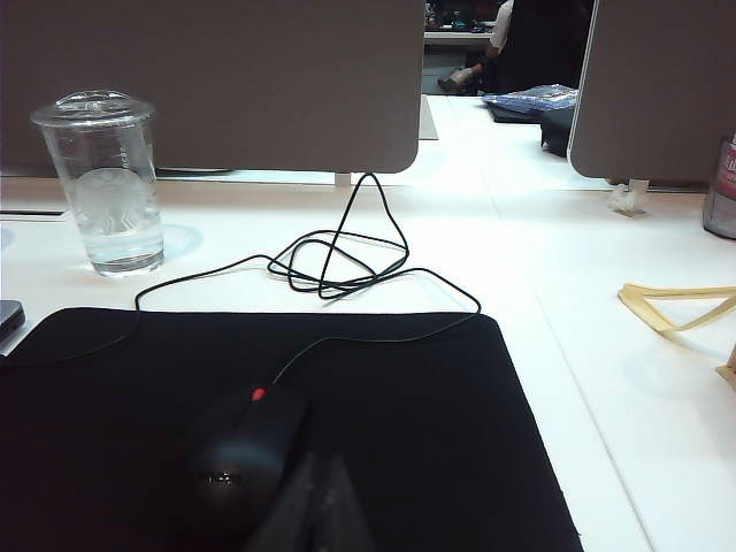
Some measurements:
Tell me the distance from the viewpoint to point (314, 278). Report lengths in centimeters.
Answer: It's 47.9 cm away.
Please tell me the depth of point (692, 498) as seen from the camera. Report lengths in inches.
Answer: The camera is 11.0 in from point (692, 498).
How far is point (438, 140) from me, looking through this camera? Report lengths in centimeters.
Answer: Around 95.7 cm.
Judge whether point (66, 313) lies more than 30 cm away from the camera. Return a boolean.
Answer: True
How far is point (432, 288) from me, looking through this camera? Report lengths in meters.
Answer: Around 0.479 m.
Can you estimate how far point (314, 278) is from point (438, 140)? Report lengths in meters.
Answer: Roughly 0.565 m.
